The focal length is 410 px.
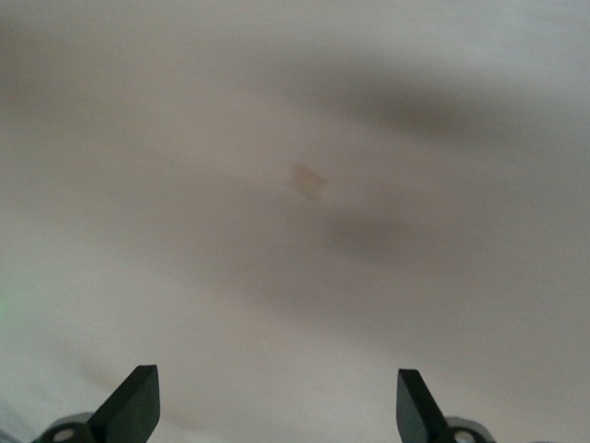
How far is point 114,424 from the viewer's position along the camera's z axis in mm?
116

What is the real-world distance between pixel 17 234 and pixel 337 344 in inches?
16.35

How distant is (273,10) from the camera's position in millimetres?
301

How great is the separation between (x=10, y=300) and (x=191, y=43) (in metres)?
0.468

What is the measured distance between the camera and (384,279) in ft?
1.162

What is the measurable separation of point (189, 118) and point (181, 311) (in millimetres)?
219

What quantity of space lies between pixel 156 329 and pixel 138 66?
0.296m

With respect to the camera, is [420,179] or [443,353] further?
[443,353]

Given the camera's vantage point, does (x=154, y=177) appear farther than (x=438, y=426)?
Yes

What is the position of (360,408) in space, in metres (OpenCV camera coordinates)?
(0.070, 0.199, 0.423)

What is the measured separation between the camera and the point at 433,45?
273 mm

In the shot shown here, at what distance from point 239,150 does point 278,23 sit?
0.350ft

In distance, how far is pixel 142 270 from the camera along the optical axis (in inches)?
17.95

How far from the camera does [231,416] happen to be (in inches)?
19.81

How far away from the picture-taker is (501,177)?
0.289m

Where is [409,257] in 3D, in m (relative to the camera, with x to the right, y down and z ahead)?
(0.097, 0.030, 0.338)

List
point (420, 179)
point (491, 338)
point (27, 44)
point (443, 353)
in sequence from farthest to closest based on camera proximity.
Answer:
1. point (27, 44)
2. point (443, 353)
3. point (491, 338)
4. point (420, 179)

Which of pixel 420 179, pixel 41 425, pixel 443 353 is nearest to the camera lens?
pixel 420 179

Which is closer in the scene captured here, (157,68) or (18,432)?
(157,68)

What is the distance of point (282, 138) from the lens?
337 millimetres

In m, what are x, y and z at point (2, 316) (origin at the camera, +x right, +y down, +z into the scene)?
(-0.425, 0.139, 0.595)

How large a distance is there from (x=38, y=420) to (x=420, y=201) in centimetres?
74.1

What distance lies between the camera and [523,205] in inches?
11.44
